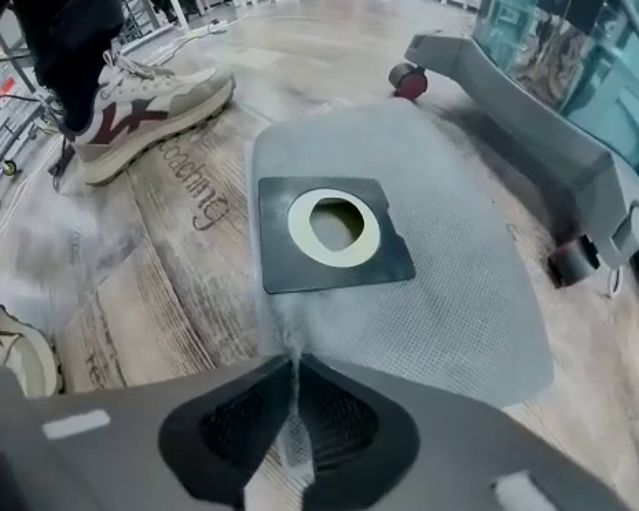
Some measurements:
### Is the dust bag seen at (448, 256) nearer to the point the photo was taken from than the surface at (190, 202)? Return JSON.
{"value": true}

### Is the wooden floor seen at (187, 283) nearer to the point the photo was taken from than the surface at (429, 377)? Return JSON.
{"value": false}

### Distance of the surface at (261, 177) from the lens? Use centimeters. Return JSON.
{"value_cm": 17.6}

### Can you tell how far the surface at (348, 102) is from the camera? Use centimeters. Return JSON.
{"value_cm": 25.4}

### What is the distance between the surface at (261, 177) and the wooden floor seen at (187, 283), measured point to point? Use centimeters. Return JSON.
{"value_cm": 11.7}

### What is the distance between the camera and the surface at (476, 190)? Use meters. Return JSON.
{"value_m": 0.181}

